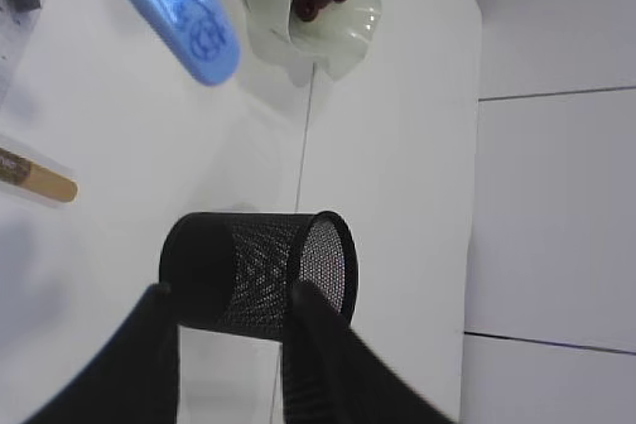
[request] How much do the fingers need to go left or right to get in line with the pen holder seen at x=258, y=269, in centimeters? Count left as positive.
[reply] -2.0
[request] Would moving the gripper 14cm in its pointing direction leave it still before the pen holder seen at x=258, y=269? (Y/N)
[reply] Y
